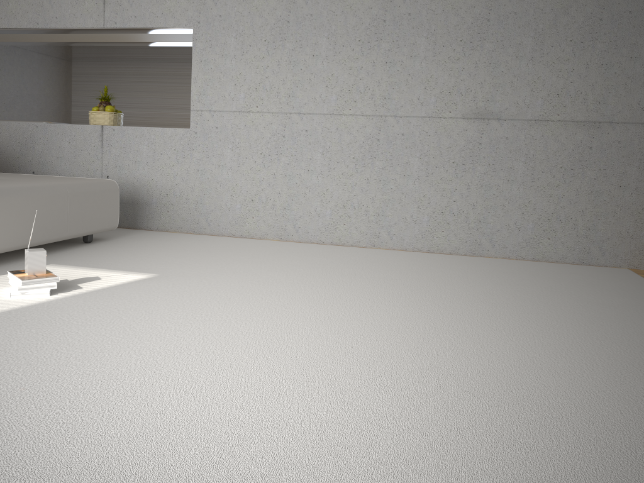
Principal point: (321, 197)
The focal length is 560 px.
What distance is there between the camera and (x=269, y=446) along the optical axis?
154 centimetres

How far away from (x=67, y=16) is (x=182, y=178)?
2.01 meters

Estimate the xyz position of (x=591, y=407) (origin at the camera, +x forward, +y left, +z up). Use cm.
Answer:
(188, -91, -71)

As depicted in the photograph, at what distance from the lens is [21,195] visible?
12.2 ft

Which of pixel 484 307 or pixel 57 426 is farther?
pixel 484 307

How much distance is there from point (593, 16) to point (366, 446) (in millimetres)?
4198

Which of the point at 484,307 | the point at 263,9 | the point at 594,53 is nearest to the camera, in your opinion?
the point at 484,307

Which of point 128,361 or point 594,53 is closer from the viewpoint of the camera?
point 128,361

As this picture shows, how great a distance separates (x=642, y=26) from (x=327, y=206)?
296cm

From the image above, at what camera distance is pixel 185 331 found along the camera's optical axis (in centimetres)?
249

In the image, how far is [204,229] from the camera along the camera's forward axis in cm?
536

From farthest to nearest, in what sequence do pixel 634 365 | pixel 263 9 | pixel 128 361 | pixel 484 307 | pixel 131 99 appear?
pixel 131 99 → pixel 263 9 → pixel 484 307 → pixel 634 365 → pixel 128 361

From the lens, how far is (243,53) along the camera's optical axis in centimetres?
516

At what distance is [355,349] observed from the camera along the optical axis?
2.34 metres

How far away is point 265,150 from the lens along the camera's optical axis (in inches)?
204

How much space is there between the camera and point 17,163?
18.9ft

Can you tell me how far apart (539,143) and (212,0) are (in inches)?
127

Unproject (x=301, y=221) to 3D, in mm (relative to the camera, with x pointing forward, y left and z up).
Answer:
(5144, 189, -222)

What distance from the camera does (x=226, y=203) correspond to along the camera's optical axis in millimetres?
5293

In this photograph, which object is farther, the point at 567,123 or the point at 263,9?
the point at 263,9

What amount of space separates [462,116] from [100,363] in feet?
11.9

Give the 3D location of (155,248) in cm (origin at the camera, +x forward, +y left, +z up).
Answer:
(452, 136, -42)

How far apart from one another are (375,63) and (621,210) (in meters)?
2.39
